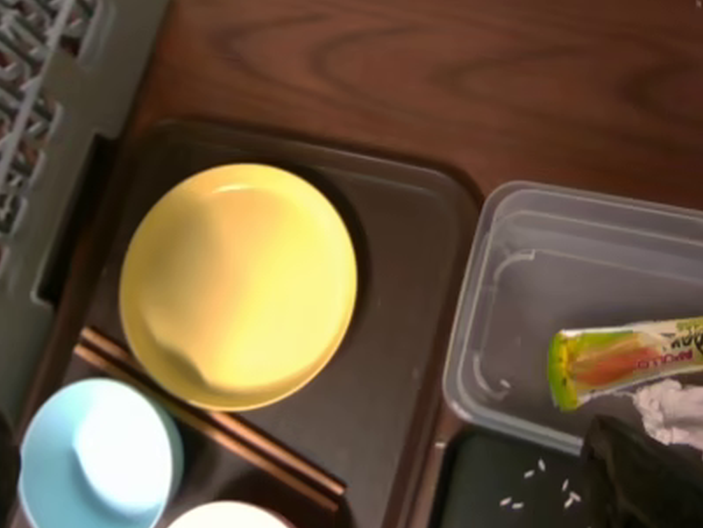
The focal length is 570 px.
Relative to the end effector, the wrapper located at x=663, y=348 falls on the right.
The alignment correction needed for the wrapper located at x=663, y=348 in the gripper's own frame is 0.22 m right and 0.12 m down.
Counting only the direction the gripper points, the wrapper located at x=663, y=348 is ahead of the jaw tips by 0.22 m.
